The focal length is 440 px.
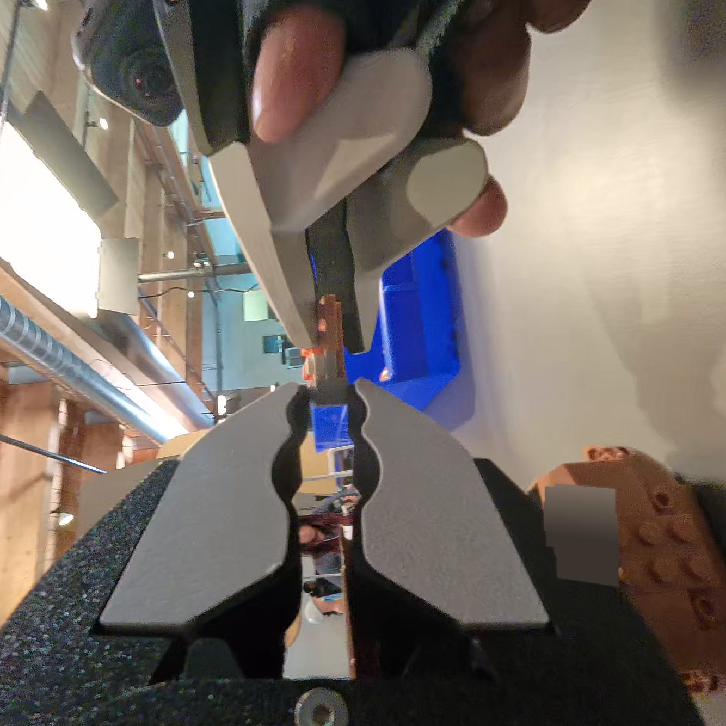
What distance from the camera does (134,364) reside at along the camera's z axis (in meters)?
4.299

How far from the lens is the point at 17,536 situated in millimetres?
2937

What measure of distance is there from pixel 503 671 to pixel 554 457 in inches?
5.95

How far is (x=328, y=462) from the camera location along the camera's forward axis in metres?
1.986

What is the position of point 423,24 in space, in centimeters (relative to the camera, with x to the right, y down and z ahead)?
(1.3, -7.4, 11.0)

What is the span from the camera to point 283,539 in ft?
0.236

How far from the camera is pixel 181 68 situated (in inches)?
4.64

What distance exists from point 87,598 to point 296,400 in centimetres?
6.8

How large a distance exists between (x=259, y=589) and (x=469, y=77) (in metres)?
0.141

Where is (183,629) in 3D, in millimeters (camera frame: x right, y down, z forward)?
(-26, 38, 56)

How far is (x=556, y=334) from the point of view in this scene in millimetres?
190

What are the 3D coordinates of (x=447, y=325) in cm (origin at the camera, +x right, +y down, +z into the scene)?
(5.7, -2.3, 31.6)

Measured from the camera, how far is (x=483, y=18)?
126mm

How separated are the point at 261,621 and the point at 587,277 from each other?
6.30 inches

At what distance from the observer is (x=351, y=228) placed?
0.156 m

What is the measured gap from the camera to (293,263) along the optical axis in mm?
125
